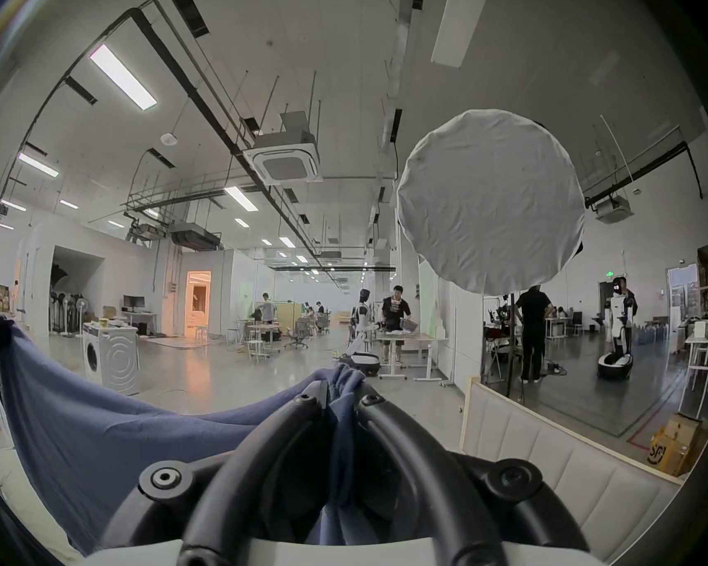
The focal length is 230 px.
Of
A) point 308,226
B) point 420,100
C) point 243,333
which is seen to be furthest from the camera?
point 308,226

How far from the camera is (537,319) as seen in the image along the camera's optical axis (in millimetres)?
2912

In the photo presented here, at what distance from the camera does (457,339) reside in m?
3.133

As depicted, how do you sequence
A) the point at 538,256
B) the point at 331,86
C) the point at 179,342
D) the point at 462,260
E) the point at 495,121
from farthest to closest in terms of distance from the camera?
the point at 179,342
the point at 331,86
the point at 462,260
the point at 538,256
the point at 495,121

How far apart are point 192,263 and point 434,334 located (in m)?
7.500

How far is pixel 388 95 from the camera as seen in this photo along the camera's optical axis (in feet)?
9.107

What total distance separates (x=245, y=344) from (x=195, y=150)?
563.8 cm

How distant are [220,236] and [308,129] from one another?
4.994m

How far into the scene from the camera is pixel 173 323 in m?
6.071

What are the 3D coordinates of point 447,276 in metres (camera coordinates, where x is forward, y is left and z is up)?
(1.122, -0.469, 0.034)

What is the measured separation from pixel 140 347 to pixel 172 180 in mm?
5197

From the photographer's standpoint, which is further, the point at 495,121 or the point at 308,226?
the point at 308,226

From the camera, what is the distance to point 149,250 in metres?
5.855

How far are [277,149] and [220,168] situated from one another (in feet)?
13.801

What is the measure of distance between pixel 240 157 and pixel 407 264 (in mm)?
4520

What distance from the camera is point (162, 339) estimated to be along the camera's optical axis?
5254 mm

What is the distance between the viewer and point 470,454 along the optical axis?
2.618 feet

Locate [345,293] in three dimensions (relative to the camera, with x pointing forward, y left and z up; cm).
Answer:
(756.2, 26.5, -32.7)

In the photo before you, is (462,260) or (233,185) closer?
(462,260)

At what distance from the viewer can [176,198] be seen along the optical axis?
4.413 metres

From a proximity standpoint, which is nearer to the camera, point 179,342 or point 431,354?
point 431,354

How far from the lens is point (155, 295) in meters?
5.724

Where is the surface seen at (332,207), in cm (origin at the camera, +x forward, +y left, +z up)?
(824.0, 76.5, 275.0)
